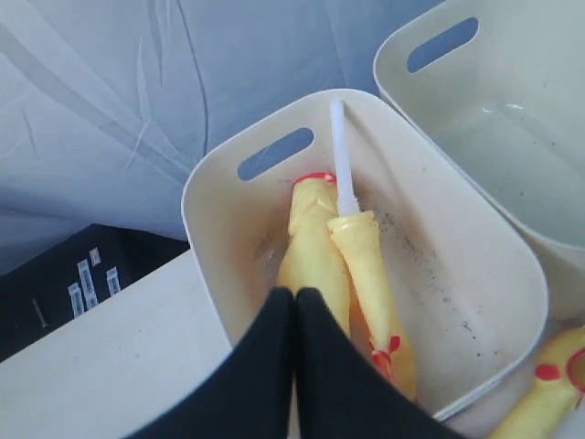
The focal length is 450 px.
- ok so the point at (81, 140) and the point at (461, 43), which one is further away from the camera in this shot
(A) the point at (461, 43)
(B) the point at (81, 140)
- B
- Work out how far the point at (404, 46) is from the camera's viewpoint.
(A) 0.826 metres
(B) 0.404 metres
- B
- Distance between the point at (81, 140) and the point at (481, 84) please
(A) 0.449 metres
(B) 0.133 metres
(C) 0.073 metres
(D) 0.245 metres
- A
